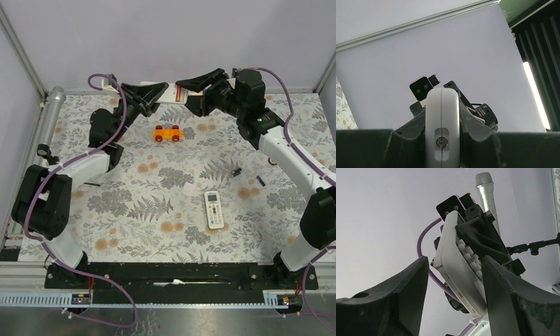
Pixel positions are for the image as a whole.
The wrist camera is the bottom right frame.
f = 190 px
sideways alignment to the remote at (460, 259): Right: 0.004 meters
